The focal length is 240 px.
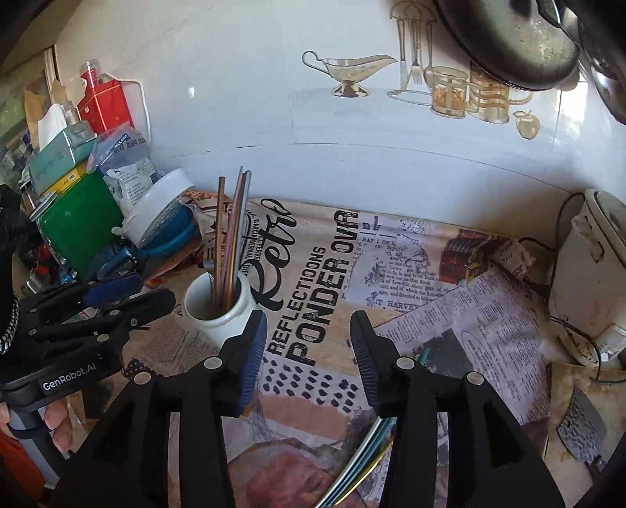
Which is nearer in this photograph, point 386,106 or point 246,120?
point 386,106

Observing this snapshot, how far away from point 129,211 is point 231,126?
253 millimetres

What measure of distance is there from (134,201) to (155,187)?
63 millimetres

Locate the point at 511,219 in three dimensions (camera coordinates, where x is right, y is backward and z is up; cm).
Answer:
(37.2, -31.5, 7.0)

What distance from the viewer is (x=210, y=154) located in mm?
444

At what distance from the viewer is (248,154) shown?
421 mm

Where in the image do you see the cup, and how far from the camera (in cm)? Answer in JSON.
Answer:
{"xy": [220, 320], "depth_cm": 24.9}

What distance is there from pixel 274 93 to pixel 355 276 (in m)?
0.33

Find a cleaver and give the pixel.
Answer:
[583, 430]

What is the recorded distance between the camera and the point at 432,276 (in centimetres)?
36.1

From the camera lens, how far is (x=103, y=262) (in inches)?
15.49

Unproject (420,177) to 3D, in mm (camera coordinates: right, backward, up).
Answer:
(186, -345, 131)

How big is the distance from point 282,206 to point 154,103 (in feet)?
1.27

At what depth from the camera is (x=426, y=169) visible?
0.33m

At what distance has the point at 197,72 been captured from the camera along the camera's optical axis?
0.31 m

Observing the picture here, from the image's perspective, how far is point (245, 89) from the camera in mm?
322

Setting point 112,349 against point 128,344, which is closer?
point 112,349

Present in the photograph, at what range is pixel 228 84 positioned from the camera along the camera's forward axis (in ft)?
1.05
